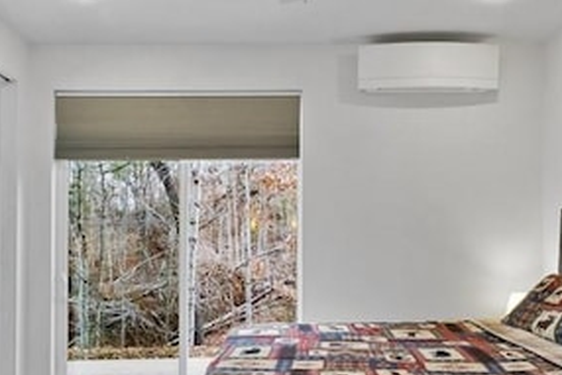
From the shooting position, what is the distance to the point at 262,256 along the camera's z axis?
436cm

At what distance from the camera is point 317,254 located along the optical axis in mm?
4054

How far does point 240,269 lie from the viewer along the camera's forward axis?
4363mm

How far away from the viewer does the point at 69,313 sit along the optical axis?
4192 mm

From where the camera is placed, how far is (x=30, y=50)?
13.8 ft

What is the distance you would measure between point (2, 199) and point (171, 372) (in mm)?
1605

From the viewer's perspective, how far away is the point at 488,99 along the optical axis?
413 cm

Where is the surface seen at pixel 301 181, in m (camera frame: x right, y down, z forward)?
(0.14, -0.03, 4.12)

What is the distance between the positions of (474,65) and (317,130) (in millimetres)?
1086

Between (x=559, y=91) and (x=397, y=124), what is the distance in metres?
1.03

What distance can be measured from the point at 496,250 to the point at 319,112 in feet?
4.98

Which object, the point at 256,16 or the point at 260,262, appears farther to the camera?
the point at 260,262

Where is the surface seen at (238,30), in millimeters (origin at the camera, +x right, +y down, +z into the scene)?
(-256, -960, 3916)

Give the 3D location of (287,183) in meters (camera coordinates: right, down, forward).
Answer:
(0.05, -0.02, 4.35)

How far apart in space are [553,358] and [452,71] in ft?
7.09

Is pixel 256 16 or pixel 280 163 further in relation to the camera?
pixel 280 163

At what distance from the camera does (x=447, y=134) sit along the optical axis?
412 cm

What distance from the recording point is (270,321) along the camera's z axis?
4360 mm

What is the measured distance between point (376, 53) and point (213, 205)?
151cm

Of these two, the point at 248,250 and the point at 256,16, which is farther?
the point at 248,250

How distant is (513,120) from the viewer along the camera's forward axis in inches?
162
